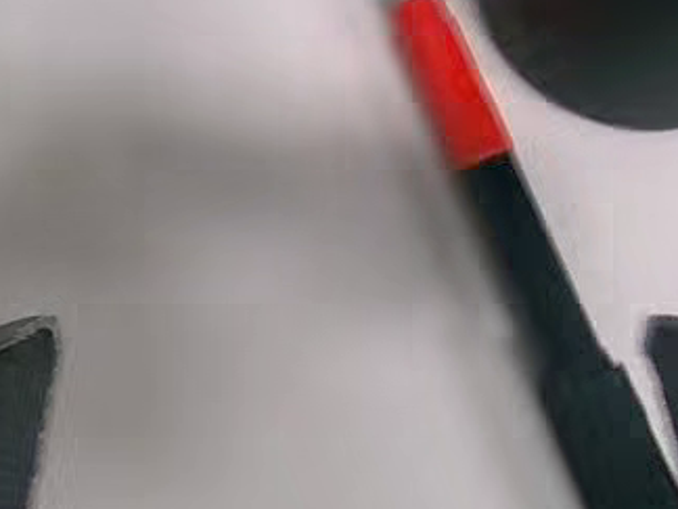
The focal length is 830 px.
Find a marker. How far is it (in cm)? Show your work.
Location: (597, 453)
Edges: (542, 401), (618, 367)
Size in the image = sqrt((618 - 542)^2 + (401 - 367)^2) = 83 px
Real size ≈ 1.3 cm
Depth = focal length * real size / size in the image = 830 * 1.3 / 83 = 13.0 cm
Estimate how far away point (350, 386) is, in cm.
14.1
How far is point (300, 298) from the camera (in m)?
0.143
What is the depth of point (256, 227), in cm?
14.6
